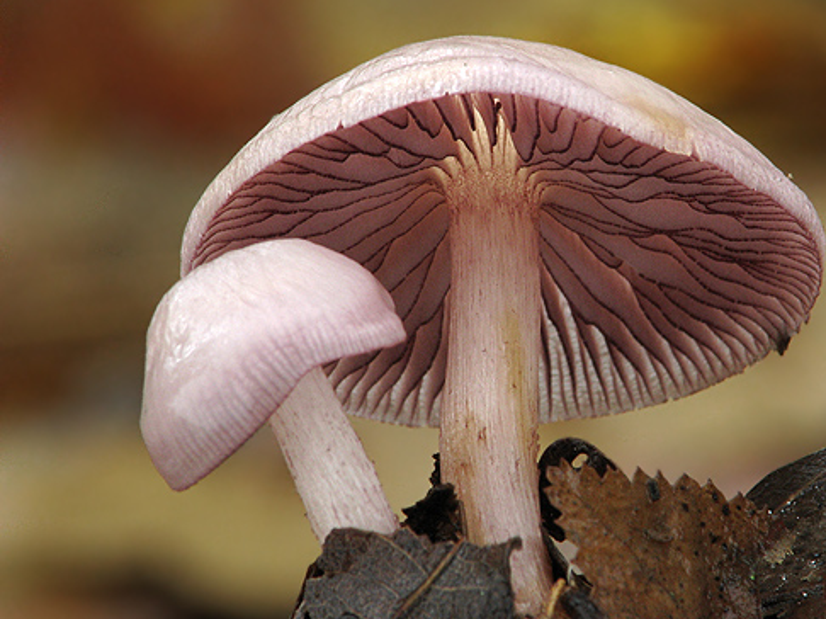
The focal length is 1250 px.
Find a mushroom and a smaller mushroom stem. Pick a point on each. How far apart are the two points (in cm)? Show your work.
Mushroom: pixel (524, 247), depth ≈ 9.5 cm
Smaller mushroom stem: pixel (328, 461), depth ≈ 8.2 cm
Offset in the image plane ≈ 2.0 cm
Depth offset = 9.5 − 8.2 = 1.3 cm
Total distance = √(offset in the image plane² + depth offset²) = √(2.0² + 1.3²) = 2.4 cm
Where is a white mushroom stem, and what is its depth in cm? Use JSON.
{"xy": [495, 369], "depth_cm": 9.2}
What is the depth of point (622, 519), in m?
0.080
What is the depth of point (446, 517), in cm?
8.6
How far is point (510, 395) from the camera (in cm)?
9.2
